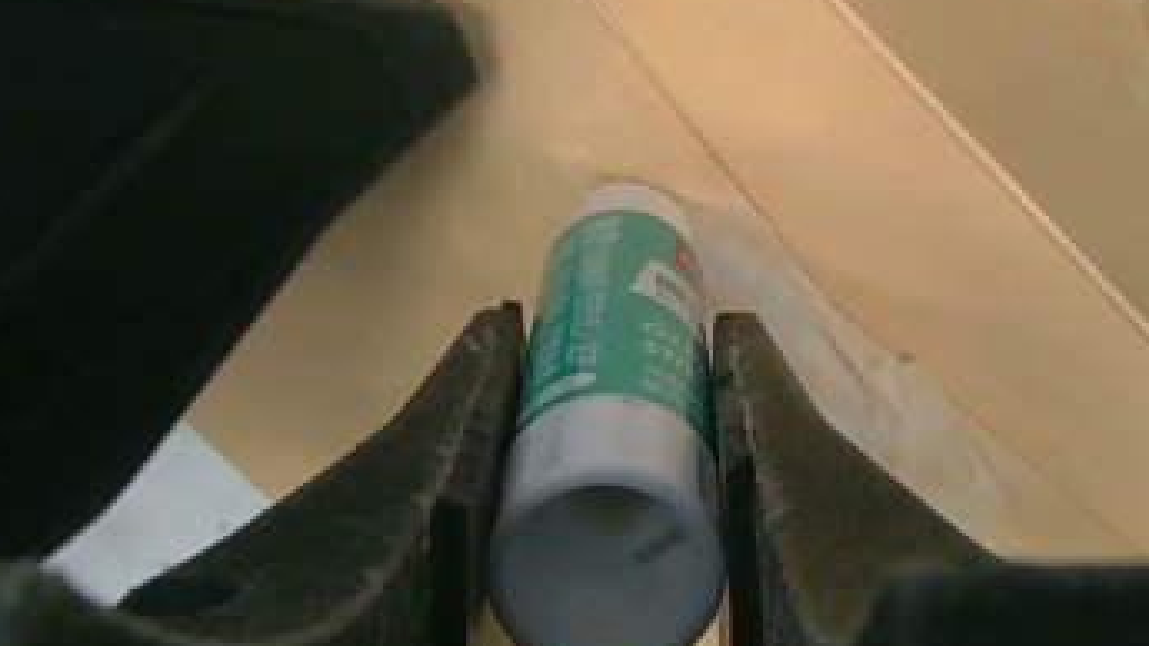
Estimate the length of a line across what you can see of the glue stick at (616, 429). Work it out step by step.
Actual size ~ 1.7 cm
Opposite edges: (514, 429), (711, 429)
Apparent size = 711 - 514 = 197 px
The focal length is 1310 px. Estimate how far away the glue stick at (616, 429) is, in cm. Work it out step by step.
Distance from the camera = focal length * actual size / apparent size = 1310 * 1.7 / 197 = 11.3 cm
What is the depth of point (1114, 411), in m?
0.174
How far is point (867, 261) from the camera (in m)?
0.172
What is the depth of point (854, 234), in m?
0.171
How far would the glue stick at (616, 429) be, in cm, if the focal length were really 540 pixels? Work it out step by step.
Distance from the camera = focal length * actual size / apparent size = 540 * 1.7 / 197 = 4.7 cm
